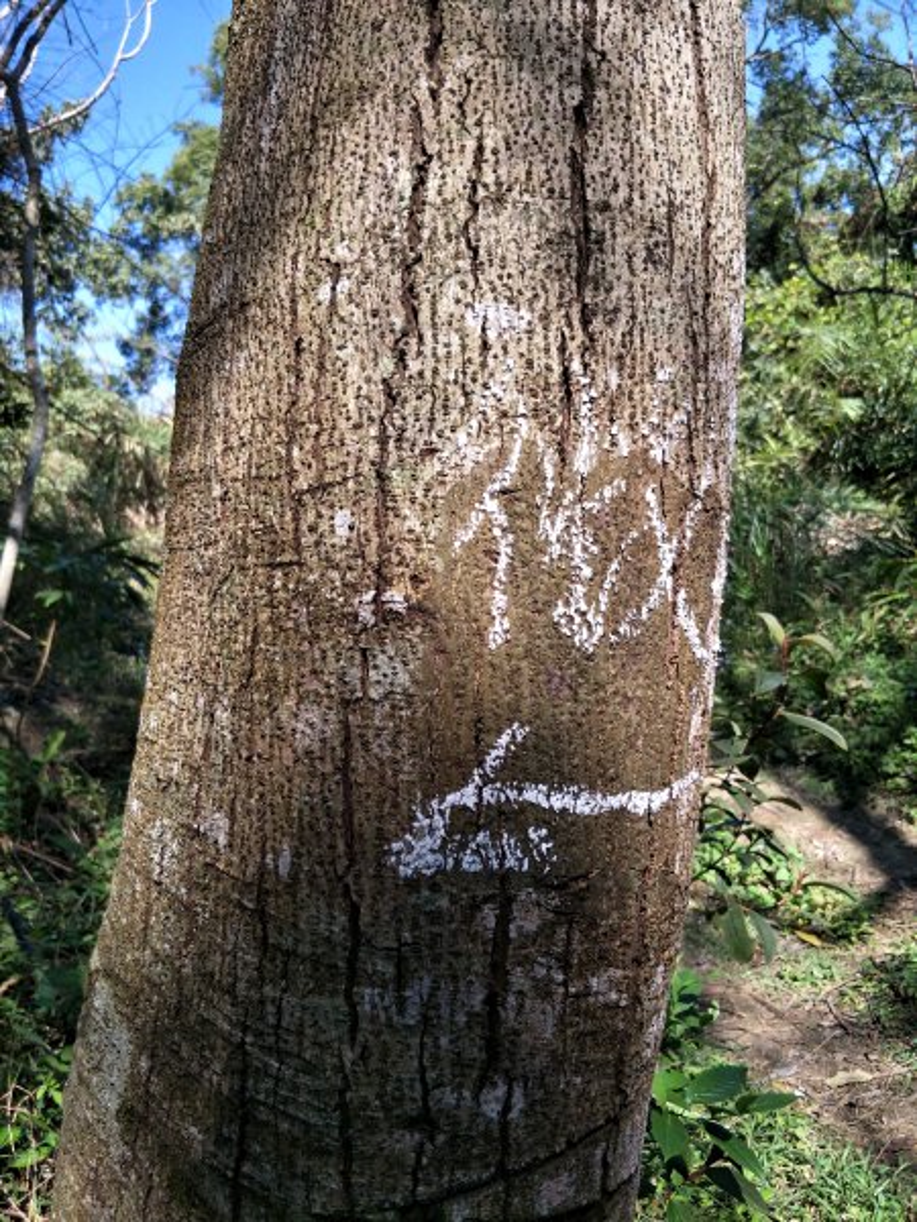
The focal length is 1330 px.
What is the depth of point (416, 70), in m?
0.707
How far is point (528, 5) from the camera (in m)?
0.708
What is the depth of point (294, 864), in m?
0.722
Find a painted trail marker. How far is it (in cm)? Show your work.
Position in the image: (508, 797)
Opposite edges: (390, 846), (699, 776)
Size in pixels = sqrt((699 - 390)^2 + (846 - 776)^2) = 317 px
True size: about 17.0 cm
Depth = focal length * true size / size in pixels = 1330 * 17.0 / 317 = 71.3 cm
